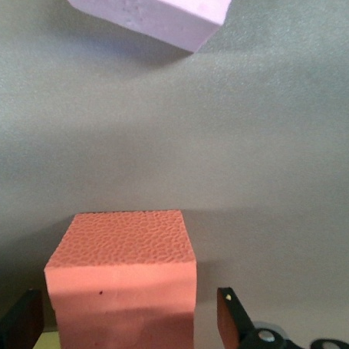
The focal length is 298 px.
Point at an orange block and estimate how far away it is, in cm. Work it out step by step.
Pixel: (122, 298)
Endpoints: (47, 289), (196, 289)
Apparent size = 196 - 47 = 149 px
True size: about 5.8 cm
Distance from the camera = focal length * true size / apparent size = 298 * 5.8 / 149 = 11.6 cm
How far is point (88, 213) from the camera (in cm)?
16.8
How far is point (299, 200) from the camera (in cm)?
16.9
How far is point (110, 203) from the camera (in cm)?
16.8
